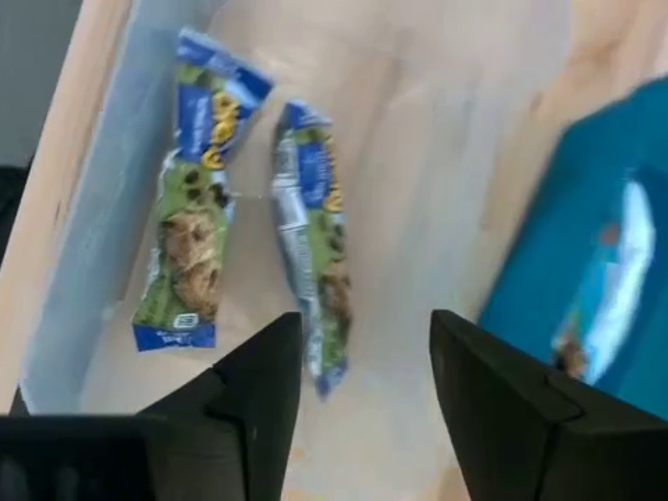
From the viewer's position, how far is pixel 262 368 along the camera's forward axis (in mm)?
74

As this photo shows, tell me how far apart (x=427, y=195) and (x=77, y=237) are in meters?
0.16

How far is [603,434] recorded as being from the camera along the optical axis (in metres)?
0.05

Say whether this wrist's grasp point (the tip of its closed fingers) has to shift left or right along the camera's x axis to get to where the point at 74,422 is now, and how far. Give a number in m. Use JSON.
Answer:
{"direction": "left", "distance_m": 0.030}

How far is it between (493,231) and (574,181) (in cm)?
4.7

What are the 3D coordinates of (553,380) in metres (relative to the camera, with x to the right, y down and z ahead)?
(0.034, 0.020, 0.069)

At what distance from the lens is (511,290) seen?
0.775ft

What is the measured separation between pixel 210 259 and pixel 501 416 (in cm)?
15.2

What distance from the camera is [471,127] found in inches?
9.52

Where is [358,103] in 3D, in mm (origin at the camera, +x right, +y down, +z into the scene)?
(12, -73, 225)

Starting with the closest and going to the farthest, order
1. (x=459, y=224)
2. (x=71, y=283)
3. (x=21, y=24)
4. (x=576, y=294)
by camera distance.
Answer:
(x=71, y=283) < (x=576, y=294) < (x=459, y=224) < (x=21, y=24)

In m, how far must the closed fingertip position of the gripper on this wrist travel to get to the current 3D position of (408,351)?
0.14

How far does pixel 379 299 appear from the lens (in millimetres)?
237

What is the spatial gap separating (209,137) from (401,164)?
9.9cm

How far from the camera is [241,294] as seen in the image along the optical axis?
0.21 meters

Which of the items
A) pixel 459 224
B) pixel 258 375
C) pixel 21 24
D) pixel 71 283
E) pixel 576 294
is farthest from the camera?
pixel 21 24

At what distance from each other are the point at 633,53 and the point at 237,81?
0.750ft

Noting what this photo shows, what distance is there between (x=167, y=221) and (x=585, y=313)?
0.715ft

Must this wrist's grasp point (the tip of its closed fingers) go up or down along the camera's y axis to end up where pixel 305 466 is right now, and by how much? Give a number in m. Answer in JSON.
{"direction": "down", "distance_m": 0.094}

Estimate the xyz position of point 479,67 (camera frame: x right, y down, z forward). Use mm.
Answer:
(77, -97, 240)

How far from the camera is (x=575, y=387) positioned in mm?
67

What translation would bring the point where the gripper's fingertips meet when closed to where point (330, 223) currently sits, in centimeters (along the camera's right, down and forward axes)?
(-1.1, -3.2, 9.2)

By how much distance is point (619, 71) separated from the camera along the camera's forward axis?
0.26 metres

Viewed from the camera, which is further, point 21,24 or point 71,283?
point 21,24

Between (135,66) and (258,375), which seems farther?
(135,66)

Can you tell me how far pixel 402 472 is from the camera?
0.25 m

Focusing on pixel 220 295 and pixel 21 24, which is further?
pixel 21 24
